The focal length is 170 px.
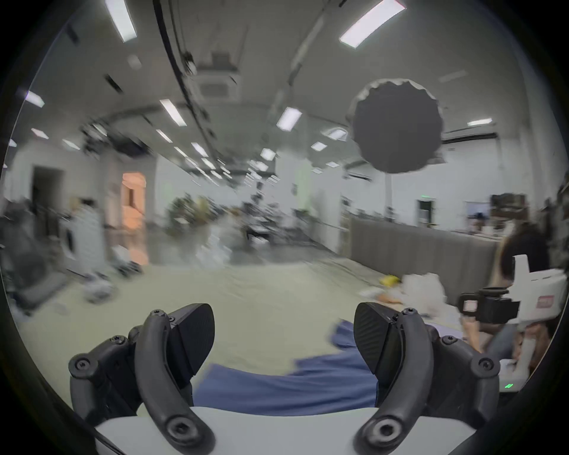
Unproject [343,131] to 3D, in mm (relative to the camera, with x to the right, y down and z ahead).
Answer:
(2854, -4684, 6969)

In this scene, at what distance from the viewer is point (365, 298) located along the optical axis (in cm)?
72.9

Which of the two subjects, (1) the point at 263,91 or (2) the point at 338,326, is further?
(1) the point at 263,91

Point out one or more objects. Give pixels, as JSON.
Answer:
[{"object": "shirt", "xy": [276, 388]}]

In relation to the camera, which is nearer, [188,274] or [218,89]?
[188,274]

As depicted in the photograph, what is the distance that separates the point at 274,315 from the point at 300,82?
6273 mm

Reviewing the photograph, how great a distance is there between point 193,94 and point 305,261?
4073mm

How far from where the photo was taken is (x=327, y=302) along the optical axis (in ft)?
2.381

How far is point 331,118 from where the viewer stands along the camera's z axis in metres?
6.228

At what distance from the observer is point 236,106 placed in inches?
214.33

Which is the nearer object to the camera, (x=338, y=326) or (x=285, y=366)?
(x=285, y=366)

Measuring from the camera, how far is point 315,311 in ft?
2.146

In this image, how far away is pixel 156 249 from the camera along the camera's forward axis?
10.120 ft

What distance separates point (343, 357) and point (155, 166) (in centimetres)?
816.6

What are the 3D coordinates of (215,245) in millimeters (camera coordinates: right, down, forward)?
(-1709, 439, 3903)

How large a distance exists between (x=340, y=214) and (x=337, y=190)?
1.516 feet

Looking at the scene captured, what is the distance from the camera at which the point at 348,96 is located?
4.482m

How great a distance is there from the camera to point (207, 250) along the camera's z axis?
134.28 inches
